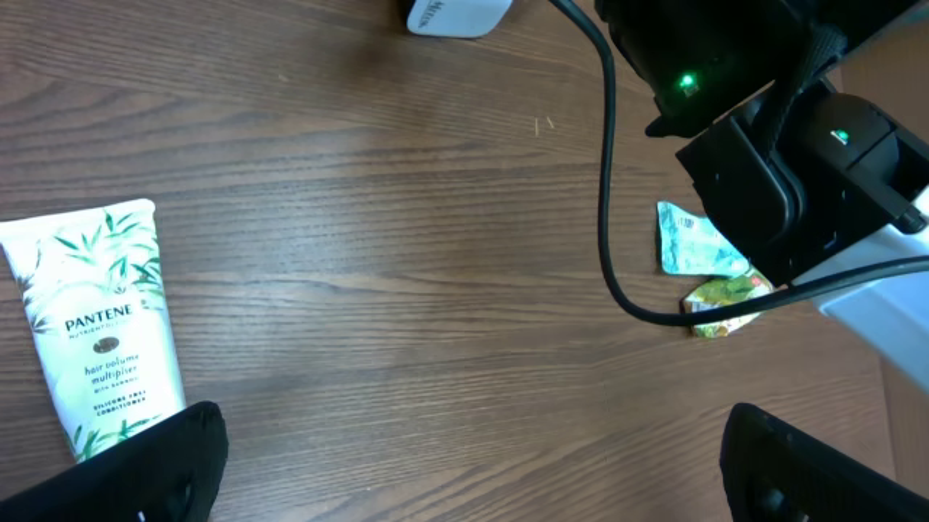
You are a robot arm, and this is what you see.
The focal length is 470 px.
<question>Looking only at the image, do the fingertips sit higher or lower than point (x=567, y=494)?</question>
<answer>higher</answer>
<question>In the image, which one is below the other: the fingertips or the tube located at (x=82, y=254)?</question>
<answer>the fingertips</answer>
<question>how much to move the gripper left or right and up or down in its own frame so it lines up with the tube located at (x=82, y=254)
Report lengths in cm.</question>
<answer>22.0 cm left / 4.1 cm down</answer>
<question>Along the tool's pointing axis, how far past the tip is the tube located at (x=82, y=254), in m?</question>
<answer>about 0.171 m</answer>
